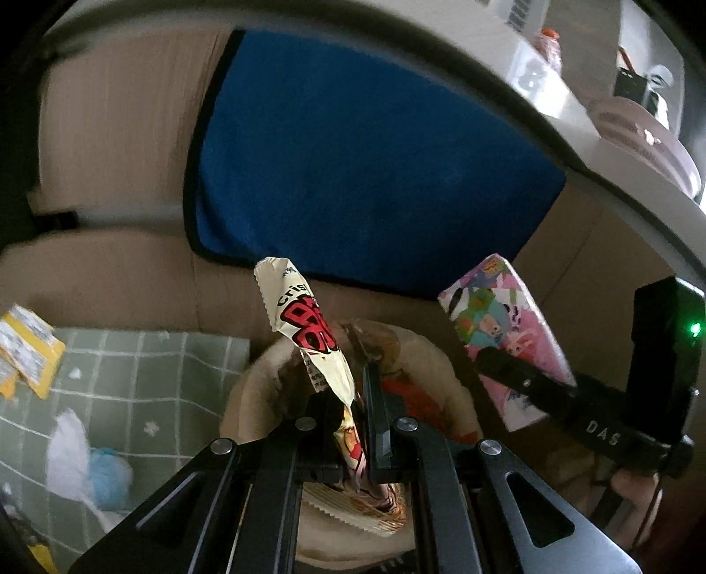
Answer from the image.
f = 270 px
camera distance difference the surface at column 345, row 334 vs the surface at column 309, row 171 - 0.096 m
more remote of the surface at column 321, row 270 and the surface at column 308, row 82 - The surface at column 321, row 270
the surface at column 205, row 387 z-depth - 0.201 m
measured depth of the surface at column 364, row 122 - 0.156 m
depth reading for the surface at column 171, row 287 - 0.196 m
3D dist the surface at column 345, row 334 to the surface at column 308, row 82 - 0.217 m
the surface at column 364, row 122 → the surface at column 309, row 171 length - 0.050 m
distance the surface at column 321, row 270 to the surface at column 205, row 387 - 0.146 m
